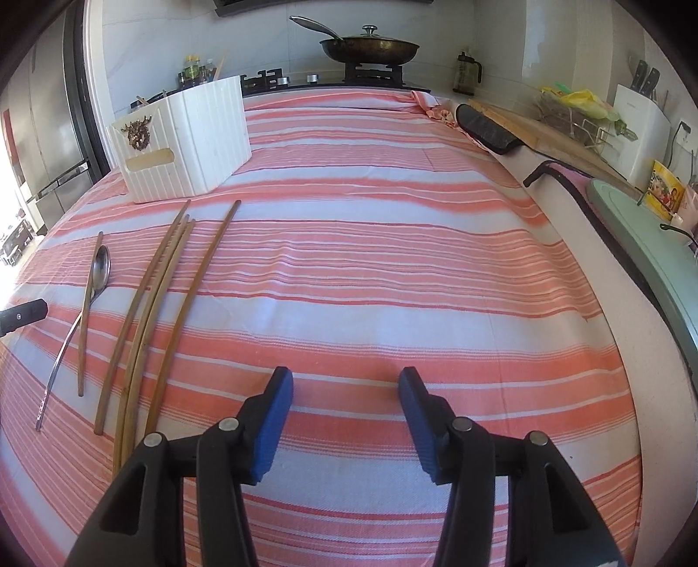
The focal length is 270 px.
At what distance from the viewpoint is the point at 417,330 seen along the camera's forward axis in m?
0.14

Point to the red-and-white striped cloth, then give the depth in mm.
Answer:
[393, 262], 172 mm

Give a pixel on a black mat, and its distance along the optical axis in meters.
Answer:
(487,129), 0.300 meters

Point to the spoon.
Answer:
(98, 271)

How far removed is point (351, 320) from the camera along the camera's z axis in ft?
0.47

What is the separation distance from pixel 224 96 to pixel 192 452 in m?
0.32

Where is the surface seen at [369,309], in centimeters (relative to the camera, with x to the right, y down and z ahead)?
(1.4, 0.5, 14.8)

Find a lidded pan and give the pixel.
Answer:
(369, 46)

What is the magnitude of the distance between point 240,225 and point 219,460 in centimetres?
18.9

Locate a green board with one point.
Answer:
[655, 244]

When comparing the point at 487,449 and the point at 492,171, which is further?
the point at 492,171

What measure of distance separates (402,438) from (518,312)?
0.349 ft

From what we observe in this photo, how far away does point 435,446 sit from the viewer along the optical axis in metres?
0.07

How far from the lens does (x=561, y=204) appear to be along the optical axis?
16.9cm

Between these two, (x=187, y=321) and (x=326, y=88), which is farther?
(x=326, y=88)

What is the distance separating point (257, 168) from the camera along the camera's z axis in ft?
0.92

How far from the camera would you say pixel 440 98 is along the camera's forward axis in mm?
467

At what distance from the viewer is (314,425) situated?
109 millimetres

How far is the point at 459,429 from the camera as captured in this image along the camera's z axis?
0.07 metres

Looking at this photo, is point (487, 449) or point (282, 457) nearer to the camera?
point (487, 449)

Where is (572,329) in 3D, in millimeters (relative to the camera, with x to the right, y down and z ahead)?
(145, 18, 124)

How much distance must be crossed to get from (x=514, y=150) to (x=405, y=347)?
0.965ft
